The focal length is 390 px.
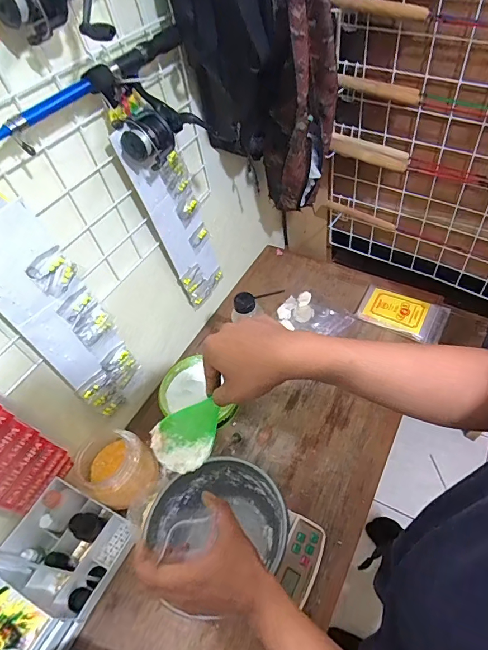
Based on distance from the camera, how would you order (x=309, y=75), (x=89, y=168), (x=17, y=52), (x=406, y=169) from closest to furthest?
(x=17, y=52), (x=89, y=168), (x=309, y=75), (x=406, y=169)

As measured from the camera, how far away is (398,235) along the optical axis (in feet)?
2.981

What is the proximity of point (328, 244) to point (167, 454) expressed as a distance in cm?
76.0

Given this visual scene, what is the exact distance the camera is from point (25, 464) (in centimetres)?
59.9

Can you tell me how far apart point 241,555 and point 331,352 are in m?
0.253

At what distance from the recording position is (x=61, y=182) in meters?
0.535

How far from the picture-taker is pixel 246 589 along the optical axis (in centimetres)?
42.0

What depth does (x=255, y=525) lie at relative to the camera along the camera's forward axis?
2.093 ft

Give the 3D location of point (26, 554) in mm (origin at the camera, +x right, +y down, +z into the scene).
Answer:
(-323, 350, 645)

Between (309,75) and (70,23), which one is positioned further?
(309,75)

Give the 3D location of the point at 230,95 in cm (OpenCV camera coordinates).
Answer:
(-1.7, -35.8, 61.8)

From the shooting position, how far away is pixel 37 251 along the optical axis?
0.507 meters

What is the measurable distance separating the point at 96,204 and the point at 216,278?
1.104ft

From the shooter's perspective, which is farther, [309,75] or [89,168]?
[309,75]

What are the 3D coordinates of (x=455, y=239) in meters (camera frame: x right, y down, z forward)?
(0.476, -0.191, 0.824)

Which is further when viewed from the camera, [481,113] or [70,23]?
[481,113]

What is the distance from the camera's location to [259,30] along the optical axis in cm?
50.2

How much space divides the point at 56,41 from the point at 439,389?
569 mm

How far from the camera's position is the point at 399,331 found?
2.801ft

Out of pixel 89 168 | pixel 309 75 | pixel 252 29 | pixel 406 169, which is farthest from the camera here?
pixel 406 169

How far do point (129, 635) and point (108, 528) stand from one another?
0.155m

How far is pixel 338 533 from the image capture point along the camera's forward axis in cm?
65.3

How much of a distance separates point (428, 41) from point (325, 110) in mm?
193
